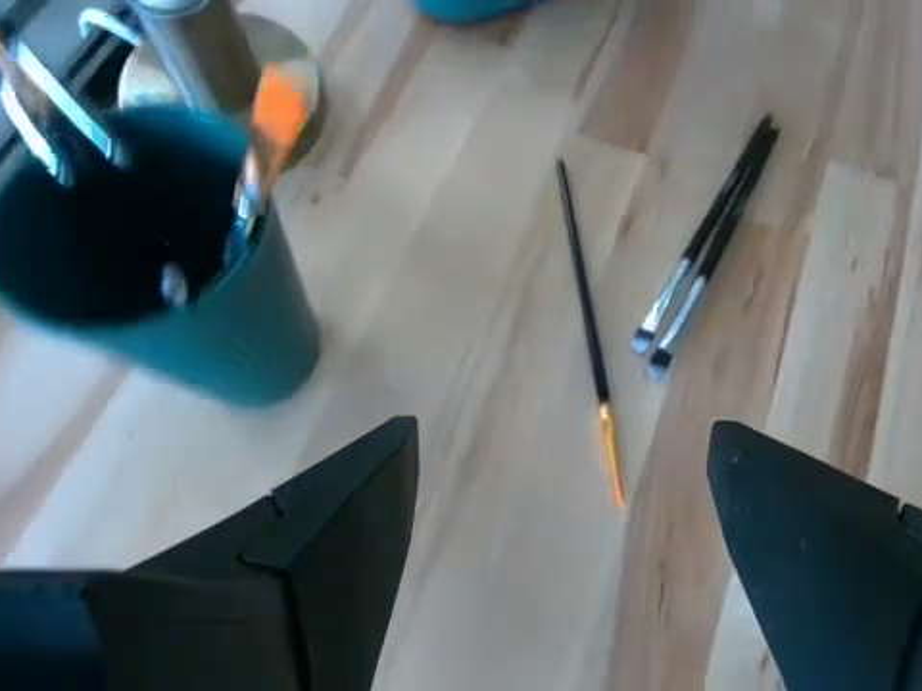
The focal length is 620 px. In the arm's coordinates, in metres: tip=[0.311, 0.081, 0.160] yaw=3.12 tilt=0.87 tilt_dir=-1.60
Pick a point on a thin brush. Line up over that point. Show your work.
Thin brush: pixel (642, 342)
Going straight down, the gripper lands at: (537, 590)
Offset right in the image ≈ 0.048 m
Offset up in the image ≈ 0.101 m
Image right, in the arm's axes = (cos(yaw), sin(yaw)) = (cos(3.12), sin(3.12)) = (-1.000, 0.022)
Image up, in the arm's axes = (-sin(yaw), cos(yaw)) = (-0.022, -1.000)
Move = offset right × image right + offset up × image up = 0.048 × (-1.000, 0.022) + 0.101 × (-0.022, -1.000) = (-0.050, -0.100) m
Goal = tip + move = (0.311, 0.081) + (-0.050, -0.100) = (0.261, -0.019) m
Distance to move = √((-0.050)² + (-0.100)²) = 0.112 m
Lined up before moving (within 0.02 m)? 0.112 ≥ 0.02, so no
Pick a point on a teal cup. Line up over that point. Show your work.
Teal cup: pixel (77, 246)
Going straight down, the gripper lands at: (537, 590)
Offset right in the image ≈ -0.152 m
Offset up in the image ≈ 0.092 m
Image right, in the arm's axes = (cos(yaw), sin(yaw)) = (cos(3.12), sin(3.12)) = (-1.000, 0.022)
Image up, in the arm's axes = (-sin(yaw), cos(yaw)) = (-0.022, -1.000)
Move = offset right × image right + offset up × image up = -0.152 × (-1.000, 0.022) + 0.092 × (-0.022, -1.000) = (0.150, -0.095) m
Goal = tip + move = (0.311, 0.081) + (0.150, -0.095) = (0.461, -0.014) m
Distance to move = √(0.150² + (-0.095)²) = 0.178 m
Lined up before moving (within 0.02 m)? 0.178 ≥ 0.02, so no
